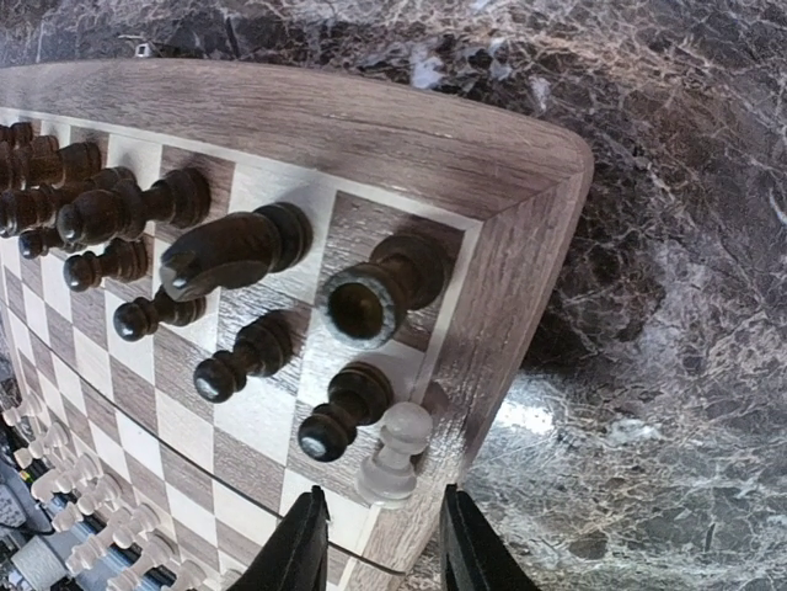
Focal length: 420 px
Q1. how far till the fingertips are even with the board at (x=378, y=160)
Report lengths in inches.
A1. 1.2 inches more.

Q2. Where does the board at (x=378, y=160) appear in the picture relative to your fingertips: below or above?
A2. The board at (x=378, y=160) appears above the fingertips in the picture.

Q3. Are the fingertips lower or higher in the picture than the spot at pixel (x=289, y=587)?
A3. In the picture, the fingertips appear higher than the spot at pixel (x=289, y=587).

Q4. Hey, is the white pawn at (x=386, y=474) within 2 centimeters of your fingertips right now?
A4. Yes

